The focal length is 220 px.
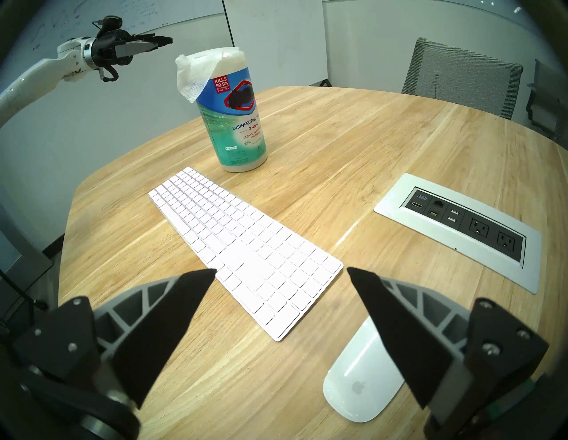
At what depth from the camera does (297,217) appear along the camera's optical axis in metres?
0.333

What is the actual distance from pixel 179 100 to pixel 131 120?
43.9cm

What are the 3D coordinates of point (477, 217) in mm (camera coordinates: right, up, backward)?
(287, -4, -273)

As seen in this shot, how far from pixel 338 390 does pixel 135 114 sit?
83.00 inches

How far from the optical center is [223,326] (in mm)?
230

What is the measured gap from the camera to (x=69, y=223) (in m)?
0.439

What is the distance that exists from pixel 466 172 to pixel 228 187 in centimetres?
44.8

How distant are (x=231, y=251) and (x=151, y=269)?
0.126 metres

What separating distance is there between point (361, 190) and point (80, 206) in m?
0.668

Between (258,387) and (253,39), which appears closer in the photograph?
(258,387)

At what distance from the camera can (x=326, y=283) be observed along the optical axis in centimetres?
24.1

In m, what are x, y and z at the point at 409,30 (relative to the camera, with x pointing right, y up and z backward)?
(1.222, 1.748, -1.658)

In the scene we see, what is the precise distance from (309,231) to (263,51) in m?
2.134

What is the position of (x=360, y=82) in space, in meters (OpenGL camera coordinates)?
(0.933, 1.557, -2.363)

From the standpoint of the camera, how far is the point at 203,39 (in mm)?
1641

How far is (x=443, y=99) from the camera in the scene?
2.398 ft

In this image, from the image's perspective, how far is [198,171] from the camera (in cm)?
49.0

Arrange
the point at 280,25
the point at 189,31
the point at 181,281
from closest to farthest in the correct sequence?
the point at 181,281 → the point at 189,31 → the point at 280,25

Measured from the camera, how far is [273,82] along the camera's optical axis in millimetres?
2032

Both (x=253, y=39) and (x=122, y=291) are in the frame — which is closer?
(x=122, y=291)

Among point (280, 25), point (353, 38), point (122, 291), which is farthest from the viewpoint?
point (353, 38)

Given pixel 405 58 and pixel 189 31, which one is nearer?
pixel 189 31

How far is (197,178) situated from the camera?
17.62 inches
